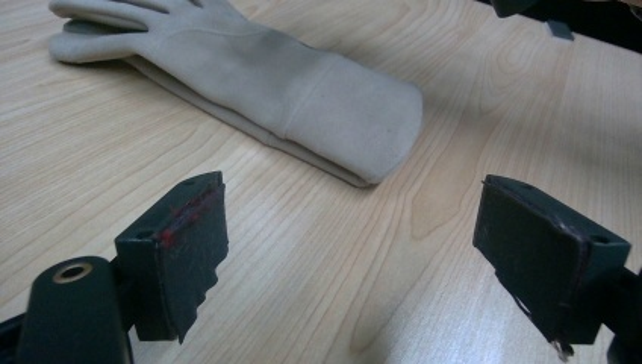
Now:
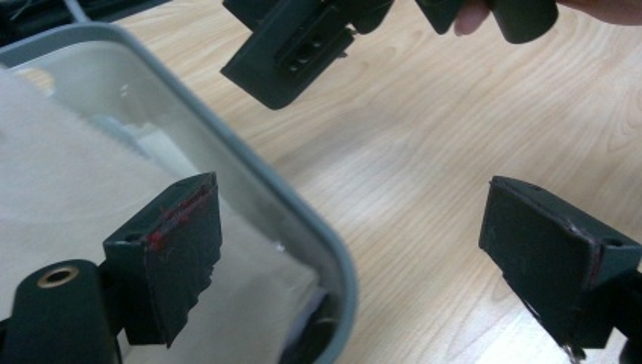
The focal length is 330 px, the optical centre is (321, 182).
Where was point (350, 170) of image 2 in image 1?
[117, 168]
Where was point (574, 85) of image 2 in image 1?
[434, 52]
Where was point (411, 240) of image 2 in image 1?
hidden
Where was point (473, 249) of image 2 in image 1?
[317, 265]
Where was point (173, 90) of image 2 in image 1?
out of view
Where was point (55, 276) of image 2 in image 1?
on the gripper
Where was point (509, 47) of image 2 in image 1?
[361, 20]
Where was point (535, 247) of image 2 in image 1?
on the gripper
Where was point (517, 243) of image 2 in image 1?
on the gripper
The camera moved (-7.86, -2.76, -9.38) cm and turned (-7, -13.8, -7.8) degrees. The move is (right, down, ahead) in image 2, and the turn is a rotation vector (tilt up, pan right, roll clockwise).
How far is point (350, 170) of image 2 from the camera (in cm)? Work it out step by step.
Same point in image 1: (117, 168)
Lens distortion: small
Without the rotation = (117, 168) rotated by (7, 13.8, 7.8) degrees = (218, 111)
Shift in x = 218 − 350 = -132 px
Pixels from centre = 218 − 321 = -103 px
Depth = (focal length × move right − pixels from centre × move ahead) / shift = (330 × (-7.86) − (-103) × (-9.38)) / (-132) = (-2593.8 − 966.14) / (-132) = -3559.94 / (-132) = 27.0 cm
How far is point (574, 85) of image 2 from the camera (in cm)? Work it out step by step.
Same point in image 1: (434, 52)
Lens distortion: small
Without the rotation = (434, 52) rotated by (7, 13.8, 7.8) degrees = (568, 7)
Shift in y = 7 − 85 = -78 px
Pixels from centre = 7 − 182 = -175 px
Depth = (focal length × move down − pixels from centre × move ahead) / shift = (330 × (-2.76) − (-175) × (-9.38)) / (-78) = (-910.8 − 1641.5) / (-78) = -2552.3 / (-78) = 32.7 cm
